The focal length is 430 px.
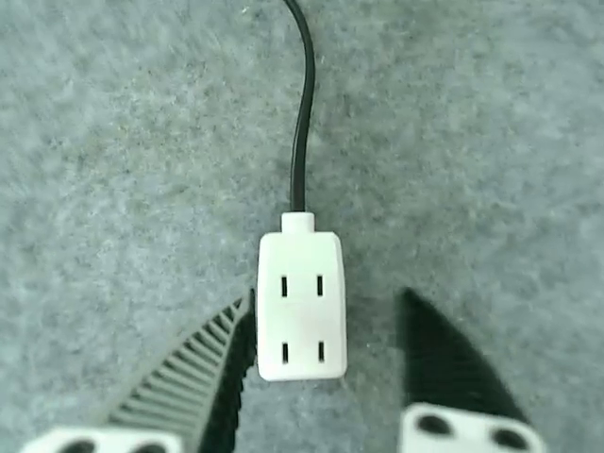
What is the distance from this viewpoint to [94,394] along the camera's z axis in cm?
15.5

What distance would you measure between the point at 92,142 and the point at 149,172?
0.079 feet

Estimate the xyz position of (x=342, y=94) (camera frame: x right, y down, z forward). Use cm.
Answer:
(1.6, -5.1, 16.5)

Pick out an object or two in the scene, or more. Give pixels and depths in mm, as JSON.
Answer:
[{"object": "outlet socket", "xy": [302, 306], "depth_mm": 139}]

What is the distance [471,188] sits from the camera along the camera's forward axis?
6.46 inches

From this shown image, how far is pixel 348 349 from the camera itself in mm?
158

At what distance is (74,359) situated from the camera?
0.156 m

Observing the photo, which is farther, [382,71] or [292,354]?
[382,71]

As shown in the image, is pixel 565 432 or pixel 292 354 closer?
pixel 292 354

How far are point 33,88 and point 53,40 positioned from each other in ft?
0.066

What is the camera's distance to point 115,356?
0.156m

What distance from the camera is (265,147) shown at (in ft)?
0.535

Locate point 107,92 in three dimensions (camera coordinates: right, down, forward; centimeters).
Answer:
(-7.4, -5.1, 16.3)

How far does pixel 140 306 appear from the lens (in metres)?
0.158

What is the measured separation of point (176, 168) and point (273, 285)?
6.0 centimetres

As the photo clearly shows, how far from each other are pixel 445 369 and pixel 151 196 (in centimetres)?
11.9

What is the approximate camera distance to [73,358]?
156mm
